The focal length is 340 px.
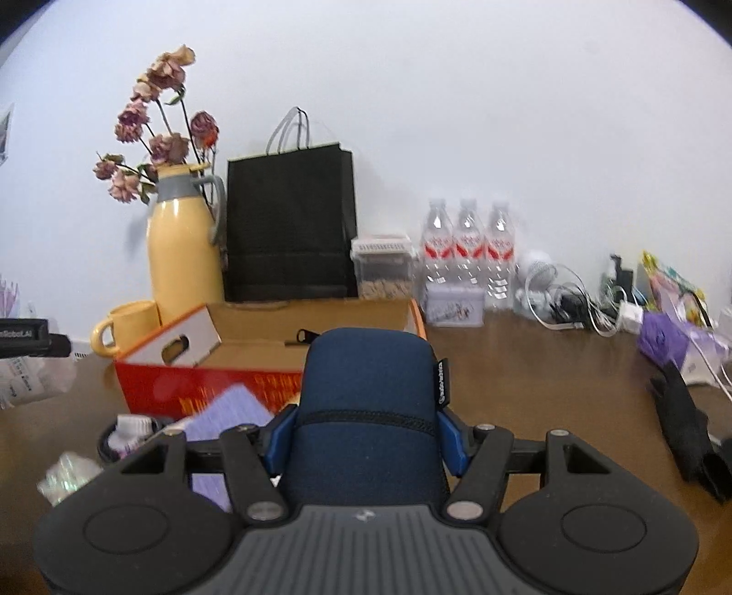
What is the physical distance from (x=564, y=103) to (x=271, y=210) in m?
0.650

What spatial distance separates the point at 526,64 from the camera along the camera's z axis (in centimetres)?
49.1

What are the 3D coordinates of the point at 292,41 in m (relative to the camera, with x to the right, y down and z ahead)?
(-0.168, -0.650, 0.549)

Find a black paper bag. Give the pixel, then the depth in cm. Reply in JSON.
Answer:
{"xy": [293, 224], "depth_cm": 59.3}

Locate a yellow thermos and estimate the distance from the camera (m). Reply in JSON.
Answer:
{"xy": [183, 256], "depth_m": 0.501}

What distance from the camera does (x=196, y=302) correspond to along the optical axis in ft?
1.747

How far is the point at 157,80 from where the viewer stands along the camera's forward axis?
356 millimetres

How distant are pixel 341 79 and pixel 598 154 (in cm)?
57.0

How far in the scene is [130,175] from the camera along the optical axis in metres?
0.511

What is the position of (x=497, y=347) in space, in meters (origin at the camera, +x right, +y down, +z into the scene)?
(0.194, 0.026, 0.479)

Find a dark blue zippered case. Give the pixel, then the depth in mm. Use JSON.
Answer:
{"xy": [371, 408], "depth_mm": 105}

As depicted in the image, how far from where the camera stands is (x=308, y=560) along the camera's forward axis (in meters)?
0.043

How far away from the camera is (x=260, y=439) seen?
0.093 m

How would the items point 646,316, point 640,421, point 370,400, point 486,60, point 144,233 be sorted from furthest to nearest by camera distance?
1. point 144,233
2. point 486,60
3. point 646,316
4. point 640,421
5. point 370,400

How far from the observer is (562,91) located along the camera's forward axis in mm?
495

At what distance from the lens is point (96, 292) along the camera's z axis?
2.860 feet

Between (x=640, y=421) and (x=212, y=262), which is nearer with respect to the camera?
(x=640, y=421)

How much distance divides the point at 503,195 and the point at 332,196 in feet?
1.105

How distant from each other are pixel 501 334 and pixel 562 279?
22.0 cm

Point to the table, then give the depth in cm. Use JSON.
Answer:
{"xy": [526, 366], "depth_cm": 41.3}

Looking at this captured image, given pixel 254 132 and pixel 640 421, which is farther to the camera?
pixel 254 132
